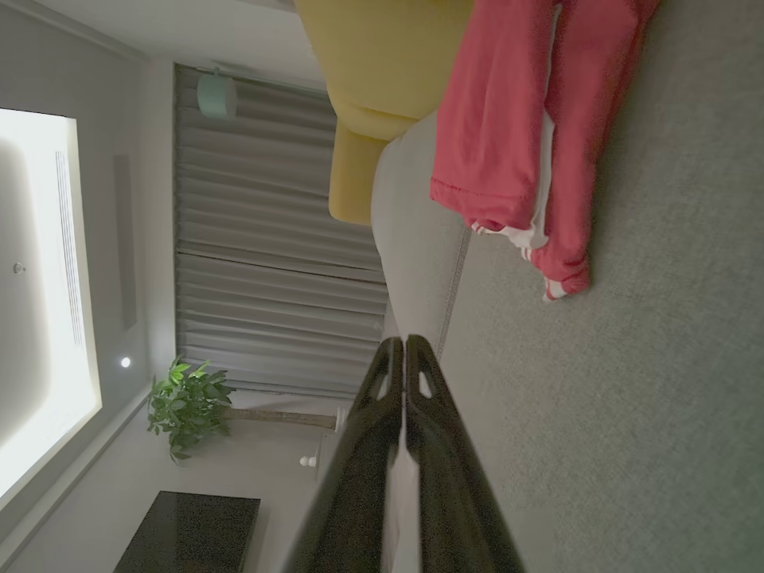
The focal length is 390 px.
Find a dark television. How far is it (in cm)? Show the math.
Position in the image: (192, 535)
Edge pixels: (136, 532), (252, 532)
Size in pixels = 252 - 136 = 116 px
Physical size ~ 70.5 cm
Depth = focal length * physical size / size in pixels = 390 * 70.5 / 116 = 237.0 cm
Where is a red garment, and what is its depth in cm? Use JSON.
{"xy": [496, 96], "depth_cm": 20.5}
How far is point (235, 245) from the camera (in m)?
3.59
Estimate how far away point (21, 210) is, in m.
2.24
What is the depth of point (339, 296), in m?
3.84
